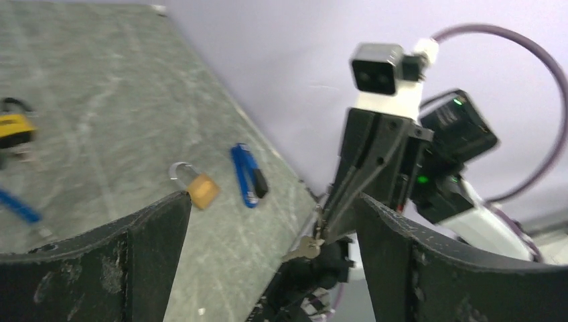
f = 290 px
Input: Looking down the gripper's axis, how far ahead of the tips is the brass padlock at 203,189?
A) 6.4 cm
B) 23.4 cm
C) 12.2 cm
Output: B) 23.4 cm
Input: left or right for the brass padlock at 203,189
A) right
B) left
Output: B) left
